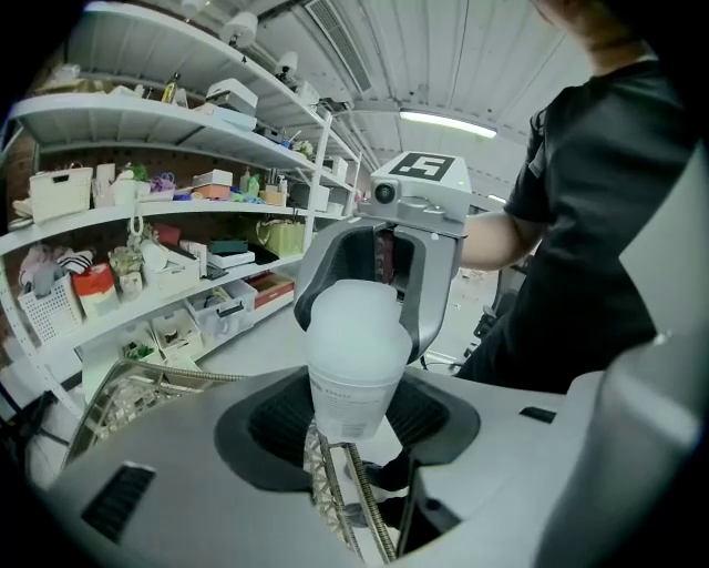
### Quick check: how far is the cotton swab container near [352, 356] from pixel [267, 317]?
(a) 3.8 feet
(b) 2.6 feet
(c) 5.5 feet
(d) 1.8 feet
c

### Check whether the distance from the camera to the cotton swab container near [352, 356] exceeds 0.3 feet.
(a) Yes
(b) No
b

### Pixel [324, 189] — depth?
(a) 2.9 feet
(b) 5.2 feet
b

